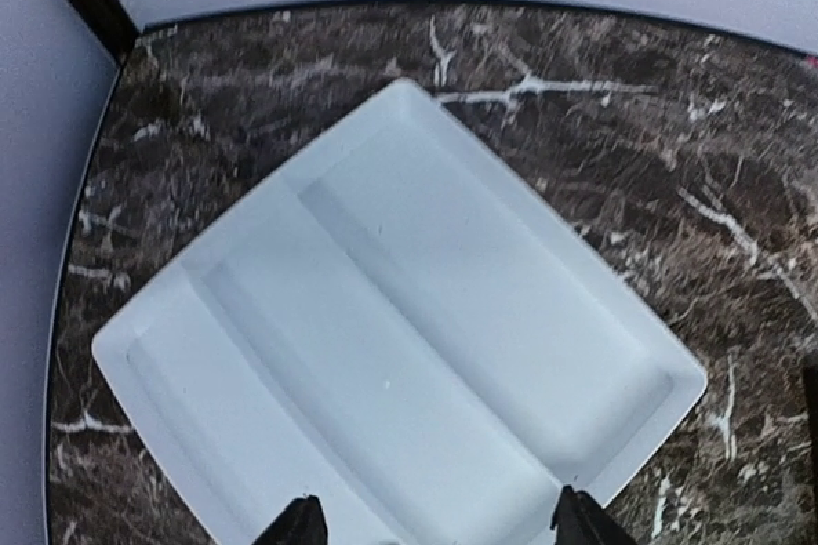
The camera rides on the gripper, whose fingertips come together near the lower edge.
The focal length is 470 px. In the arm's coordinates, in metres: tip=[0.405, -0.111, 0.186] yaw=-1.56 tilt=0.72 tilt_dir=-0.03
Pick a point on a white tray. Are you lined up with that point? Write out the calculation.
White tray: at (414, 349)
Spot straight below the gripper: (429, 454)
Error right in the picture ≈ -0.008 m
Error up in the picture ≈ 0.060 m
Picture right, in the arm's axes = (cos(yaw), sin(yaw)) = (cos(-1.56), sin(-1.56)) = (0.011, -1.000)
Picture up, in the arm's axes = (-sin(yaw), cos(yaw)) = (1.000, 0.011)
Move = error right × picture right + error up × picture up = -0.008 × (0.011, -1.000) + 0.060 × (1.000, 0.011) = (0.060, 0.009) m
New position = tip + move = (0.405, -0.111) + (0.060, 0.009) = (0.465, -0.102) m
Distance to move = √(0.060² + 0.009²) = 0.061 m
Lined up (within 0.02 m)? 0.061 ≥ 0.02, so no
